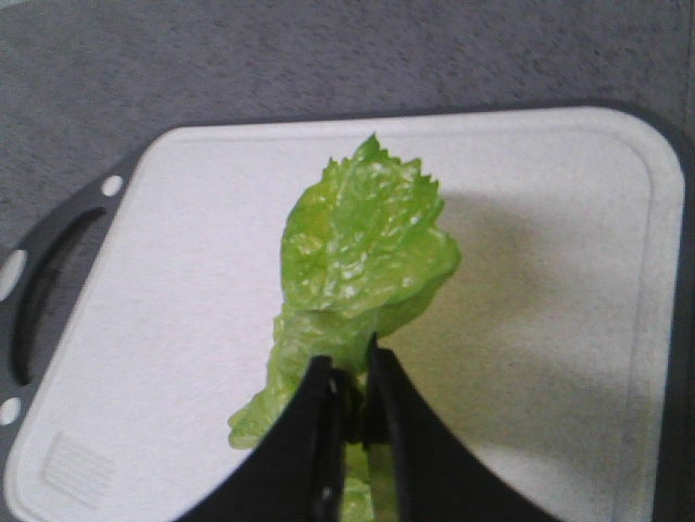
I'd like the distance from the camera to the point at (684, 215). Answer in a sentence. -> The camera sees the point at (684, 215) at a depth of 19.1cm.
From where this photo was taken, how far away is the point at (442, 332)? Answer in a sentence. -> Seen from the camera, the point at (442, 332) lies at a depth of 21.1cm.
Of the two, the point at (686, 349) and the point at (22, 59), which is closest to the camera? Answer in a sentence. -> From the camera's viewpoint, the closer of the point at (686, 349) and the point at (22, 59) is the point at (686, 349).
Check whether the point at (303, 252) lies at a greater depth than the point at (193, 231). (yes/no) -> no
What's the range from the camera to the point at (104, 438)? Answer in a sentence. -> The camera sees the point at (104, 438) at a depth of 27.0cm.
